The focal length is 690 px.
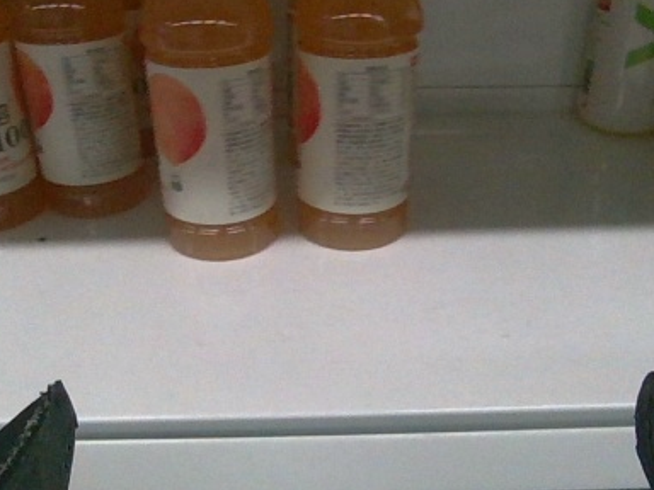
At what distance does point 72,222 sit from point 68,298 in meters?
0.08

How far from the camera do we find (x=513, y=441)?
27.9cm

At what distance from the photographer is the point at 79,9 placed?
0.36 meters

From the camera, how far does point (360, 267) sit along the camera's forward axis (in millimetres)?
372

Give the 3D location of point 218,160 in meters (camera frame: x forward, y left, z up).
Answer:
(0.344, 0.054, 0.042)

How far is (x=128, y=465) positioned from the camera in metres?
0.27

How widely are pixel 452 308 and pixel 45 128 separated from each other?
0.803 ft

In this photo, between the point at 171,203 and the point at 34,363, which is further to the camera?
the point at 171,203

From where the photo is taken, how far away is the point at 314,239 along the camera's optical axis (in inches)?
15.34

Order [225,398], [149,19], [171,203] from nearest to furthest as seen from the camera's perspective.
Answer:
[225,398] < [149,19] < [171,203]

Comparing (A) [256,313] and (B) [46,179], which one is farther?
(B) [46,179]

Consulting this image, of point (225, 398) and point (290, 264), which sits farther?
point (290, 264)

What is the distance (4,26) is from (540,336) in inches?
12.39

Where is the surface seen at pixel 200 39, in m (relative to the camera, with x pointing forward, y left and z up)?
(0.320, 0.059, 0.096)

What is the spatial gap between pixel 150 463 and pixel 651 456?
0.22 metres

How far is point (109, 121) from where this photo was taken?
38.8 cm

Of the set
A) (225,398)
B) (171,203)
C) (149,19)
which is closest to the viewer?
(225,398)

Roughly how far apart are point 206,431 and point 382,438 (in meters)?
0.07

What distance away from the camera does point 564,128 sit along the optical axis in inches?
21.64

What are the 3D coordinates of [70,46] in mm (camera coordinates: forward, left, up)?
(359, 136, 105)

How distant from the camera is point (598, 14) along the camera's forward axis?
51.5cm

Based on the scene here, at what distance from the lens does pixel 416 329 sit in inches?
12.79

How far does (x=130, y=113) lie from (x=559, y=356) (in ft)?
0.88
